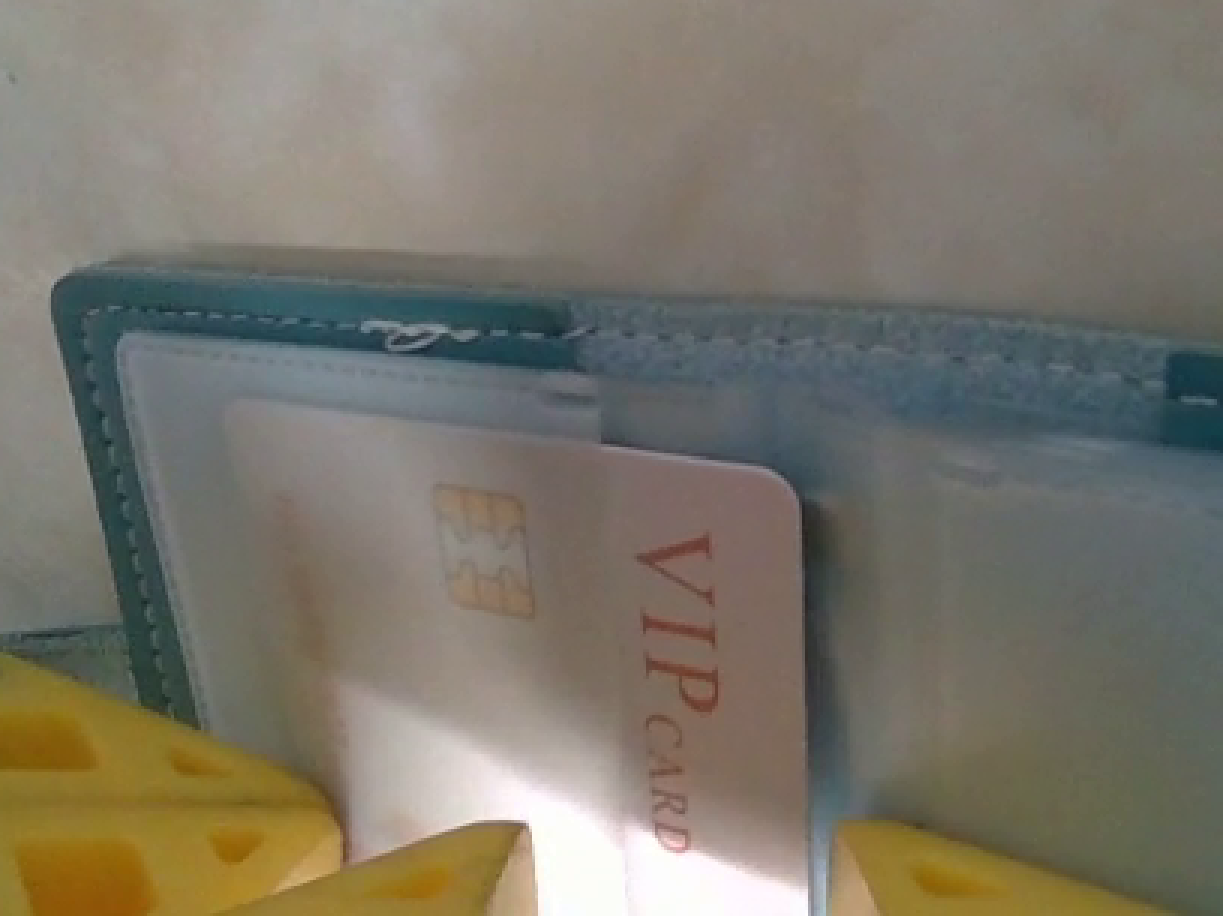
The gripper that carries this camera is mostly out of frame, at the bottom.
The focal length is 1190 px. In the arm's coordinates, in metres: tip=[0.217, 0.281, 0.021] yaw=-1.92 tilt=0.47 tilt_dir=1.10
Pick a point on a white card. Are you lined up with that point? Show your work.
White card: pixel (533, 629)
Going straight down, the gripper lands at: (711, 837)
Gap right in the picture: about -0.016 m
Gap up in the picture: about 0.015 m
Picture right, in the arm's axes = (cos(yaw), sin(yaw)) = (cos(-1.92), sin(-1.92)) = (-0.342, -0.940)
Picture up, in the arm's axes = (-sin(yaw), cos(yaw)) = (0.940, -0.342)
Move = gap right * picture right + gap up * picture up = -0.016 * (-0.342, -0.940) + 0.015 * (0.940, -0.342) = (0.020, 0.010) m
Goal = tip + move = (0.217, 0.281) + (0.020, 0.010) = (0.237, 0.291) m
Length of the move = sqrt(0.020^2 + 0.010^2) = 0.022 m
Lined up (within 0.02 m)? 0.022 >= 0.02, so no
